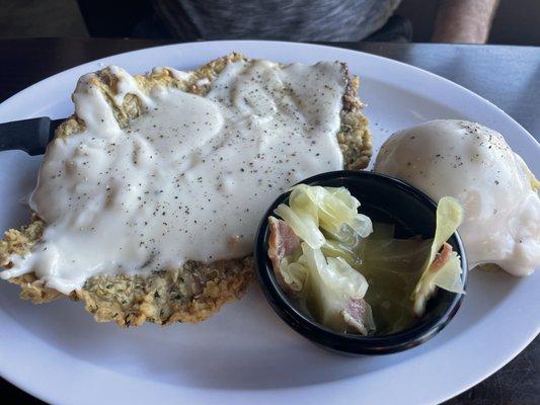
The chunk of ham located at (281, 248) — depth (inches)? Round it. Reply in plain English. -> That's 14 in.
